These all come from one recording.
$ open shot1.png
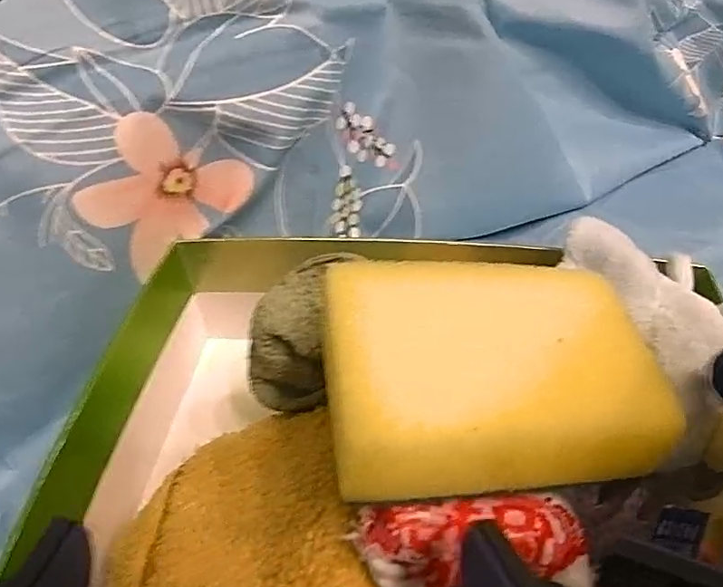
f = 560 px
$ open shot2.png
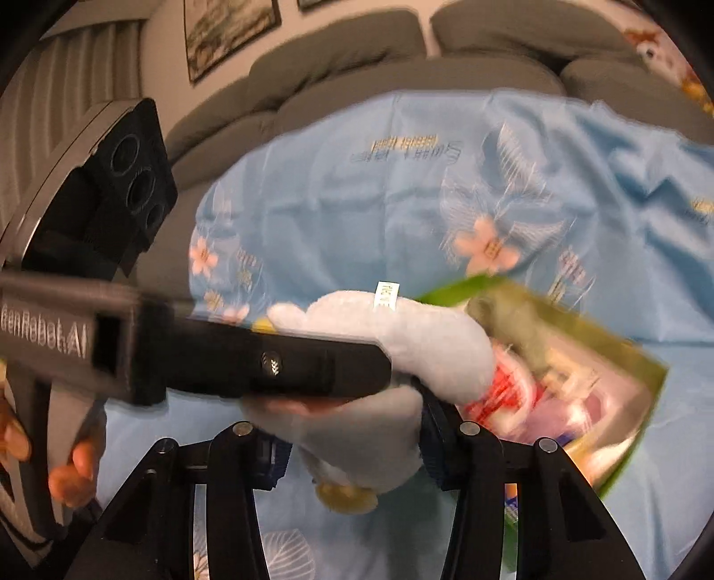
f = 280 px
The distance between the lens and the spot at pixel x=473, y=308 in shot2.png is 21.7 cm.
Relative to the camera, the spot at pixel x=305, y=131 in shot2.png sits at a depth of 44.2 cm.
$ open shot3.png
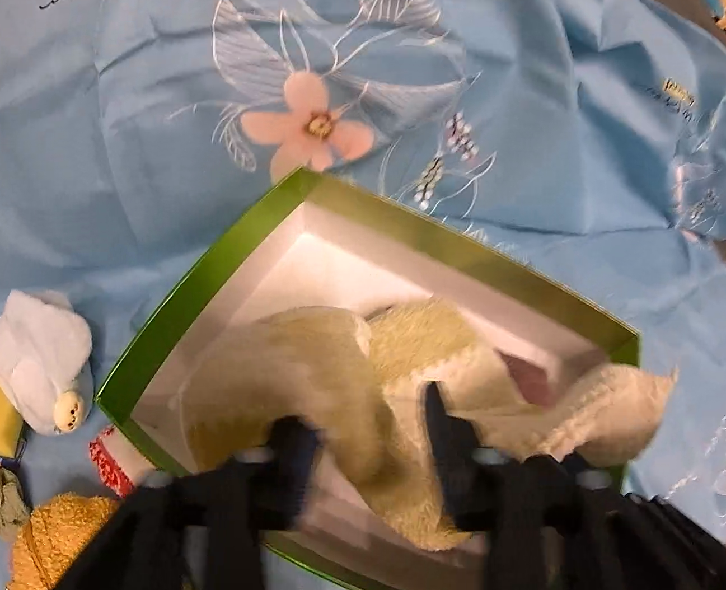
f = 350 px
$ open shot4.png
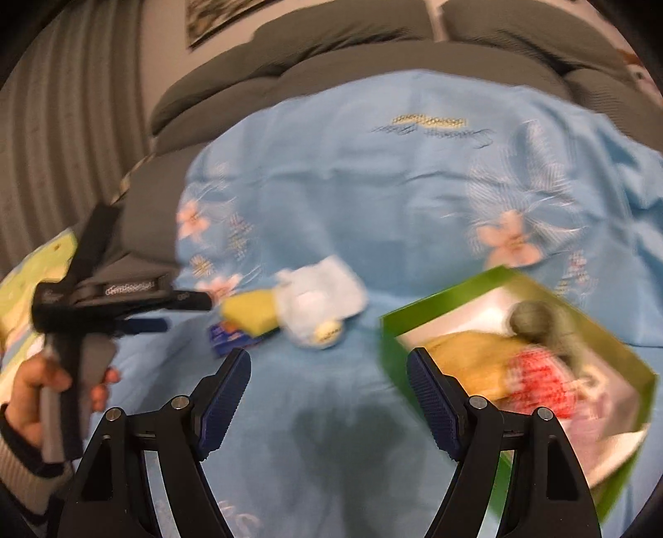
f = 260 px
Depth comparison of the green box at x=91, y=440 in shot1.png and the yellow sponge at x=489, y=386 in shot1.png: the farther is the green box.
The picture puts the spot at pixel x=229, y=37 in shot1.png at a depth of 24.5 cm.
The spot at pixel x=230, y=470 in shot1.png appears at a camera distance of 19.4 cm.
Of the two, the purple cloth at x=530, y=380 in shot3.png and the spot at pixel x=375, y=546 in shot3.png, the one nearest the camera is the spot at pixel x=375, y=546 in shot3.png.
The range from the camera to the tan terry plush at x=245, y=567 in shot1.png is 15.2 cm.
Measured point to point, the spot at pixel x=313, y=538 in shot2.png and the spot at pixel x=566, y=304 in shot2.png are 40.7 cm apart.
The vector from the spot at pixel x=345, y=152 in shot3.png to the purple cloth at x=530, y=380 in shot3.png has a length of 20.1 cm.
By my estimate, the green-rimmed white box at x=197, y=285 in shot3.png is 18.8 cm from the camera.
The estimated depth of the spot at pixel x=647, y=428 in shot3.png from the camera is 11.1 cm.
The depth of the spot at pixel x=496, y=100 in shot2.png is 28.0 cm.
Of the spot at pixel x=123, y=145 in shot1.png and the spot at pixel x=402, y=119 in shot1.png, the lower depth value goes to the spot at pixel x=123, y=145 in shot1.png.
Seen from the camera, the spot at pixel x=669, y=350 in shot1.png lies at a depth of 15.9 cm.
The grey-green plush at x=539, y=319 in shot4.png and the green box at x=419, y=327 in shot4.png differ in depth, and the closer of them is the grey-green plush.
